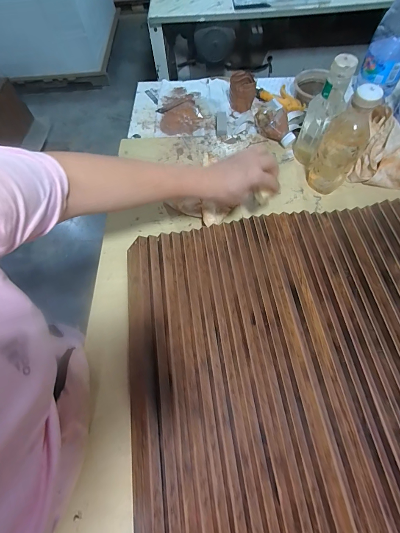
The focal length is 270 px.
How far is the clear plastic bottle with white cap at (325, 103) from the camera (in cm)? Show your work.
Edge pixels: (355, 56), (297, 160)
Physical size ~ 24.2 cm
Size in pixels = sqrt((355 - 297)**2 + (160 - 56)**2) = 119 px
Depth = focal length * physical size / size in pixels = 270 * 24.2 / 119 = 54.9 cm
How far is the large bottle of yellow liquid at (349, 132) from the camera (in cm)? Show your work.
Edge pixels: (374, 83), (317, 192)
Physical size ~ 23.1 cm
Size in pixels = sqrt((374 - 317)**2 + (192 - 83)**2) = 123 px
Depth = focal length * physical size / size in pixels = 270 * 23.1 / 123 = 50.7 cm
